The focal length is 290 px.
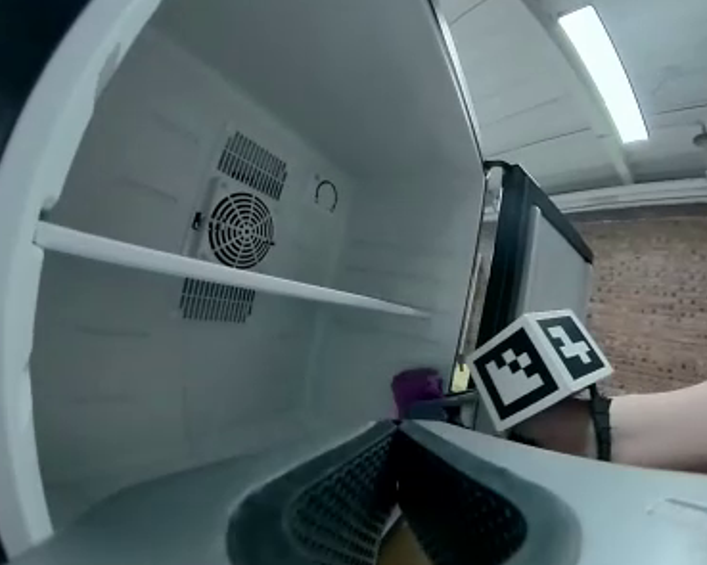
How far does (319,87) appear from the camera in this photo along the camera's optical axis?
246 millimetres

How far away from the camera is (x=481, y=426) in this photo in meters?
0.200

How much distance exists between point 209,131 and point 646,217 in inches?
141.57

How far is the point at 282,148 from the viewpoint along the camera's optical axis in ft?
1.076

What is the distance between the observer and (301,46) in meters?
0.197

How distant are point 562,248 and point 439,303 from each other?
0.280m

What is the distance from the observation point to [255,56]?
0.215 metres

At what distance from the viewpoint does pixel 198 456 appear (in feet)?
0.932

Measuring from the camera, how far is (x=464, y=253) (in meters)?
0.347

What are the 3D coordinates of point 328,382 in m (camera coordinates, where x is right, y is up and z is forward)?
(-0.039, -0.146, 0.415)

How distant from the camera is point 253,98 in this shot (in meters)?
0.273

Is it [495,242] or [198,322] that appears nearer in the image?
[198,322]

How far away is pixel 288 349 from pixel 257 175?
227mm

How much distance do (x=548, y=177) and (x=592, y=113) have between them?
1344mm

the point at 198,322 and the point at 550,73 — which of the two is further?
the point at 550,73

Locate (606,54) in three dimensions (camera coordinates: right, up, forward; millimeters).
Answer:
(1259, 1211, 915)

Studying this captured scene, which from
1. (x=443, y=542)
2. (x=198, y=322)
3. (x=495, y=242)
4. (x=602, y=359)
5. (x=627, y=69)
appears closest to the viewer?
(x=443, y=542)

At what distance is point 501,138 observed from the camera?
245.3cm

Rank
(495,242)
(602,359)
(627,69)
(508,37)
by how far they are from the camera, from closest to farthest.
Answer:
(602,359) < (495,242) < (627,69) < (508,37)

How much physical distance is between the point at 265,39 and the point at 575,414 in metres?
0.374

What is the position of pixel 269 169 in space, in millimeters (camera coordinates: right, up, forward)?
(-99, 130, 321)

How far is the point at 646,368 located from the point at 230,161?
3.338 meters
